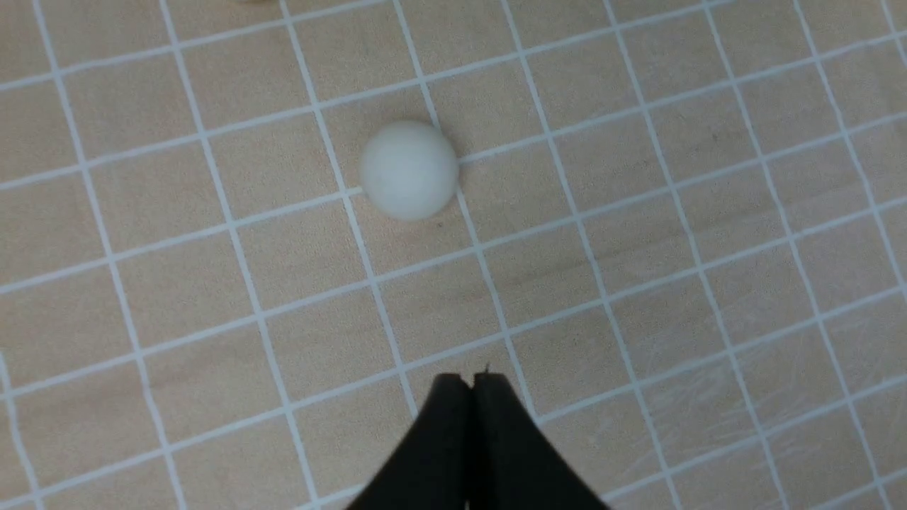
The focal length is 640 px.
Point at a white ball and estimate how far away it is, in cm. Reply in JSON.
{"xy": [407, 163], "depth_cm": 24.4}
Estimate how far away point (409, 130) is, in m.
0.25
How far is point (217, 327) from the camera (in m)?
0.26
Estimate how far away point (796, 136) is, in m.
0.31
